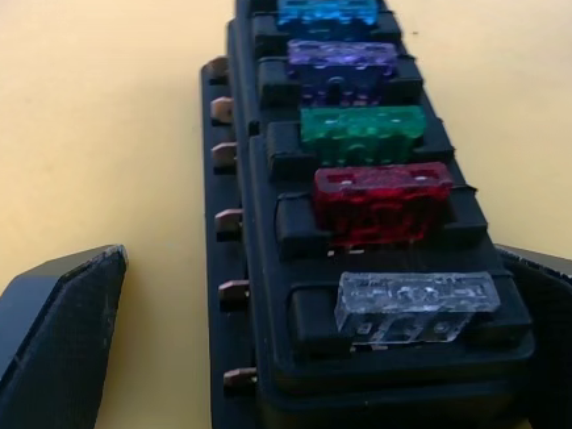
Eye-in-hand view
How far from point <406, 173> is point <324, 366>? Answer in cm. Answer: 3.2 centimetres
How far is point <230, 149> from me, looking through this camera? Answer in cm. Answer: 11.3 centimetres
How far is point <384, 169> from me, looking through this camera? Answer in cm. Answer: 8.2 centimetres
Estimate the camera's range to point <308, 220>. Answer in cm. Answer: 8.1 centimetres
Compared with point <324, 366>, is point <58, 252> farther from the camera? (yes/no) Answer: Yes
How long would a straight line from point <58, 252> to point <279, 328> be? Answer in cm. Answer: 5.4 centimetres
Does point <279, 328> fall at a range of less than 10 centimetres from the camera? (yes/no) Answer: Yes
